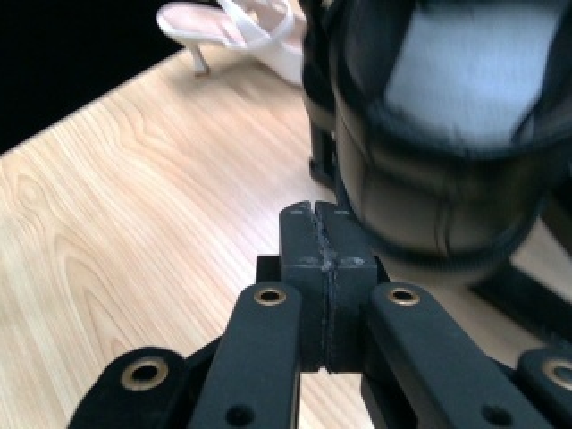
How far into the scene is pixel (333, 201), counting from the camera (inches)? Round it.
12 in
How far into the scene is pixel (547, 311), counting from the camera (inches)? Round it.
9 in
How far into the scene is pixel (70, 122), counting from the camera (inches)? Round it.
16 in
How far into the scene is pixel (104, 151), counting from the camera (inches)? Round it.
15 in
